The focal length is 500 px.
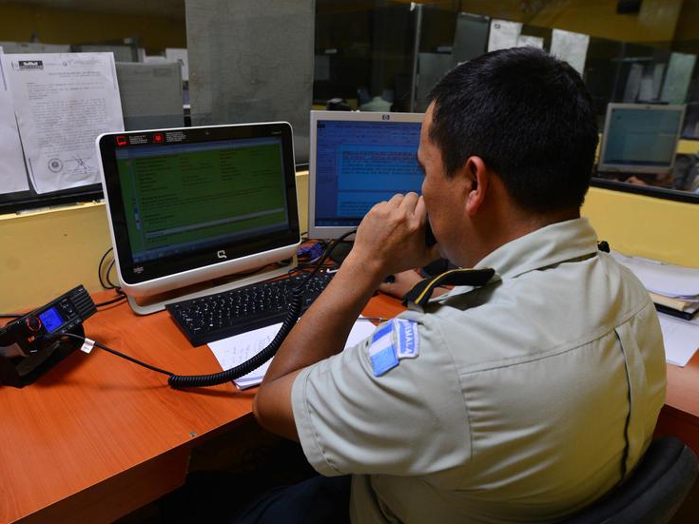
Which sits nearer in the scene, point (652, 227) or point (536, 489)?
point (536, 489)

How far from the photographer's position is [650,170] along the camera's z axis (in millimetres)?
2788

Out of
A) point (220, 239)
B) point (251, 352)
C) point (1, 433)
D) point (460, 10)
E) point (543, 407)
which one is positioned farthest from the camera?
point (460, 10)

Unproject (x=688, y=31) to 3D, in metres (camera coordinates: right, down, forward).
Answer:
(2.44, -1.66, 3.79)

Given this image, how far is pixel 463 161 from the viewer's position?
0.74 metres

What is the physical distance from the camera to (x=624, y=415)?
63 centimetres

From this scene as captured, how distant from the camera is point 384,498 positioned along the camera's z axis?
0.80 m

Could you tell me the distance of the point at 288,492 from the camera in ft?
3.35

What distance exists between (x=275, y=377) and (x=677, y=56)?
497 cm

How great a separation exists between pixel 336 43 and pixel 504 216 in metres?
4.61

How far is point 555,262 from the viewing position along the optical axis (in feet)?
2.31

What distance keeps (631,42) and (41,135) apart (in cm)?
494

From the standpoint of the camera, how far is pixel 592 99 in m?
0.74

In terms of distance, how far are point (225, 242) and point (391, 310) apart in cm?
48

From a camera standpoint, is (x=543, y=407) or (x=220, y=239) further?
(x=220, y=239)

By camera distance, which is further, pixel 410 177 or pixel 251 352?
pixel 410 177

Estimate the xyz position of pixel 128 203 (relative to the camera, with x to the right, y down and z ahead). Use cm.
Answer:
(-52, -14, 115)

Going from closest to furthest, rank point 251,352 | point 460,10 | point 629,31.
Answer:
point 251,352 < point 460,10 < point 629,31

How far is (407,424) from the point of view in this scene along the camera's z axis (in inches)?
23.2

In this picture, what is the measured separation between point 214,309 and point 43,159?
57cm

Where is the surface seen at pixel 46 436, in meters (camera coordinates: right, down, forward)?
(-0.51, 0.29, 0.80)

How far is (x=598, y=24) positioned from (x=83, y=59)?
3.91m

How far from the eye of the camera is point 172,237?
1232 millimetres
